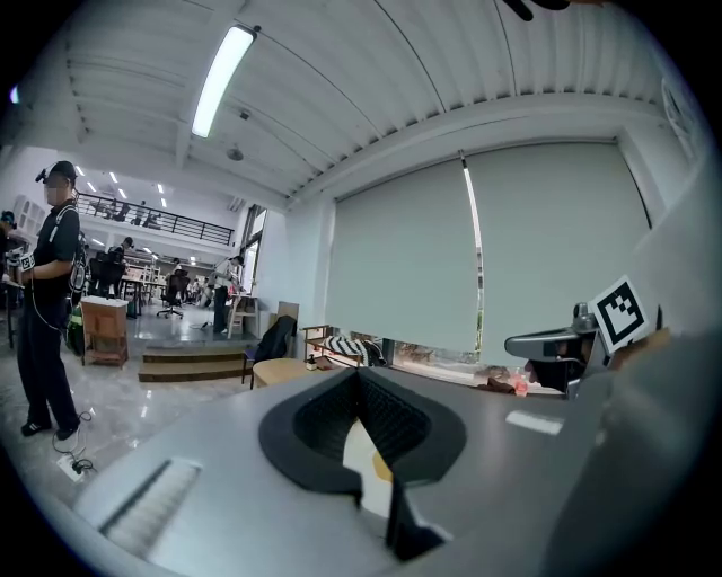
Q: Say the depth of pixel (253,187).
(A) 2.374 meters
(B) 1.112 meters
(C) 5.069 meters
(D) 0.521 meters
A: (A) 2.374 meters
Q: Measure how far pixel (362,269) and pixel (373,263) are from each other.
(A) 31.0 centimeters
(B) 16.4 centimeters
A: (B) 16.4 centimeters
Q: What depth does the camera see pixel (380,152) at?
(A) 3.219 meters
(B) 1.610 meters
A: (B) 1.610 meters
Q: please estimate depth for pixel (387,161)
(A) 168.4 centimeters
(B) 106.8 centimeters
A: (A) 168.4 centimeters
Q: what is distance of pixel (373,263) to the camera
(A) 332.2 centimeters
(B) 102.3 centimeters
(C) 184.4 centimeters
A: (C) 184.4 centimeters
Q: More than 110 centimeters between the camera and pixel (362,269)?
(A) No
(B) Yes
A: (B) Yes
